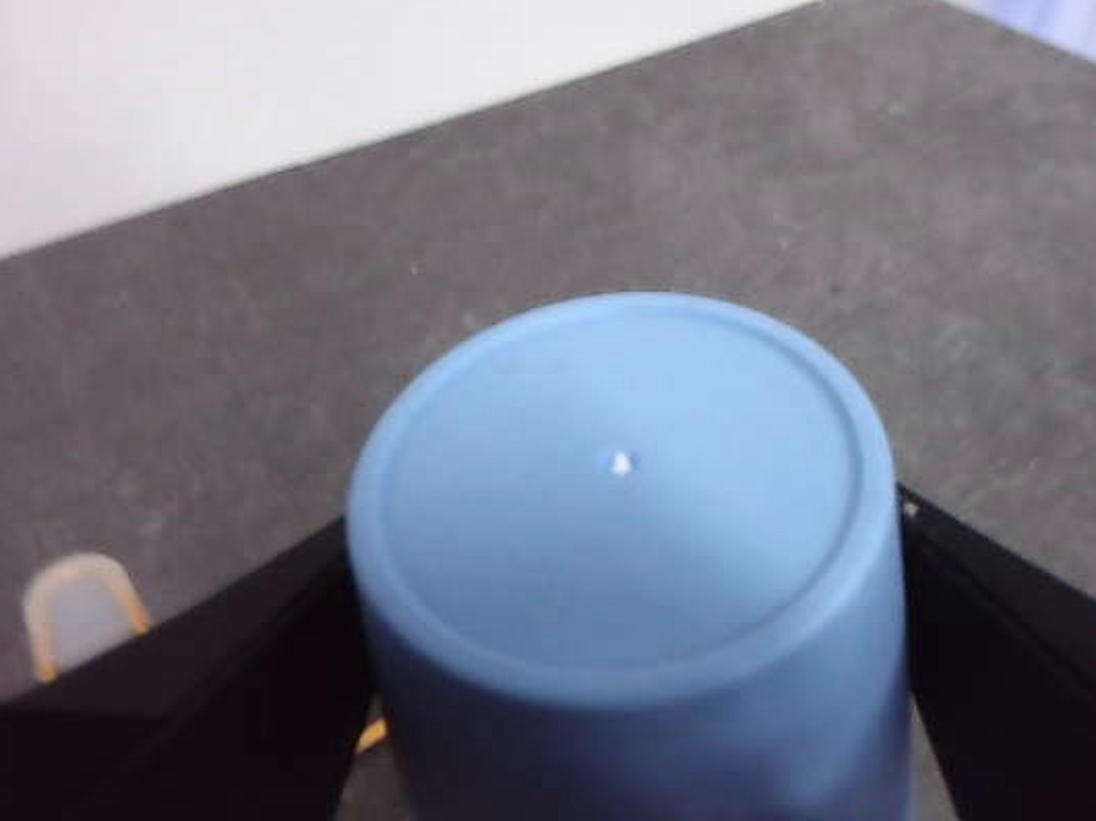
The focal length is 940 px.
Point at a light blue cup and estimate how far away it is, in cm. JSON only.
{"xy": [627, 536], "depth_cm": 9.0}
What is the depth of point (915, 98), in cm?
66.1
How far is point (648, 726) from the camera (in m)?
0.080
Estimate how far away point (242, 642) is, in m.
0.088
